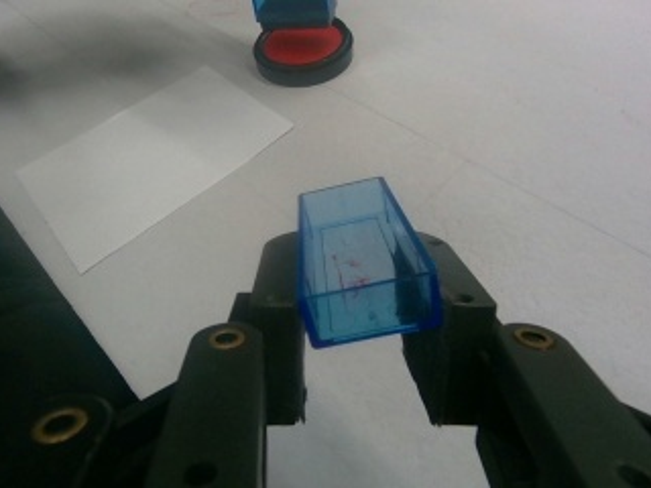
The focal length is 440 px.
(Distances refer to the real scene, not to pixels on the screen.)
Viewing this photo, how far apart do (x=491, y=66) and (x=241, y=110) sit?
0.17 m

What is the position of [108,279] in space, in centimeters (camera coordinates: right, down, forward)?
(-10.9, 1.8, 21.9)

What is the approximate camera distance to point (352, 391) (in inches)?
7.01

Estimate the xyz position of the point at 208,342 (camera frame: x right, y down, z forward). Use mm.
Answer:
(-19, 16, 70)

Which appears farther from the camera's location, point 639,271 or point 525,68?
point 525,68

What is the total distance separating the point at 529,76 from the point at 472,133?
65mm

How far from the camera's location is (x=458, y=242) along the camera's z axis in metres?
0.21

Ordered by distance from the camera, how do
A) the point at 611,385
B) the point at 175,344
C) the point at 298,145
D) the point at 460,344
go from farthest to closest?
the point at 298,145, the point at 175,344, the point at 611,385, the point at 460,344

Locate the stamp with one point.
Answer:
(289,9)

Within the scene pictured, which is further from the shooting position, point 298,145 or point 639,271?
point 298,145

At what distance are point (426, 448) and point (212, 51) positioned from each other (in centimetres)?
30.0

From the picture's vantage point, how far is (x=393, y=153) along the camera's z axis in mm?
251

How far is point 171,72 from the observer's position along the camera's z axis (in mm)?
316

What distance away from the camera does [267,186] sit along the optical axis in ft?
0.81

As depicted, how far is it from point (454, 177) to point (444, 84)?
8.0 cm

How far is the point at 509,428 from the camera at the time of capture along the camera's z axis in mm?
66

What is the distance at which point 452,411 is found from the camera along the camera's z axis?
0.08 m

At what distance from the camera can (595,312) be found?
0.19m
